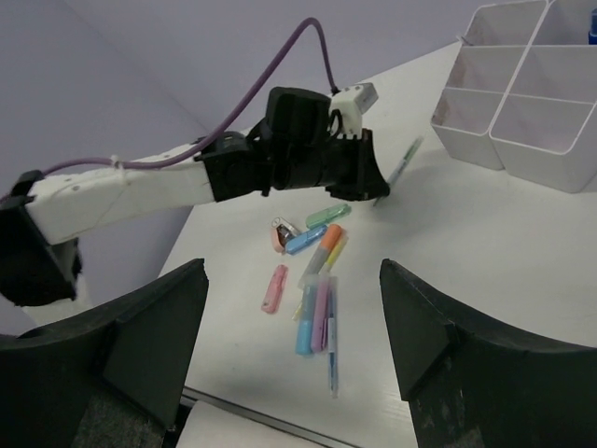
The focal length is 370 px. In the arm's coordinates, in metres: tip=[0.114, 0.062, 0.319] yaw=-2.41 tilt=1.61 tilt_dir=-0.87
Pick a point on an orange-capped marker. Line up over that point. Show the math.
Orange-capped marker: at (332, 235)
Going straight down, the gripper lands at: (510, 425)
Error right in the image: about -0.162 m
Error up in the image: about 0.292 m
Image right, in the arm's axes = (cos(yaw), sin(yaw)) = (cos(-2.41), sin(-2.41)) = (-0.744, -0.668)
Image up, in the arm's axes = (-sin(yaw), cos(yaw)) = (0.668, -0.744)
Move = error right * image right + error up * image up = -0.162 * (-0.744, -0.668) + 0.292 * (0.668, -0.744) = (0.316, -0.109) m
Goal = tip + move = (0.114, 0.062) + (0.316, -0.109) = (0.430, -0.047) m
Length of the move = sqrt(0.316^2 + (-0.109)^2) = 0.334 m
Lined up to begin with (within 0.02 m)? 0.334 >= 0.02, so no
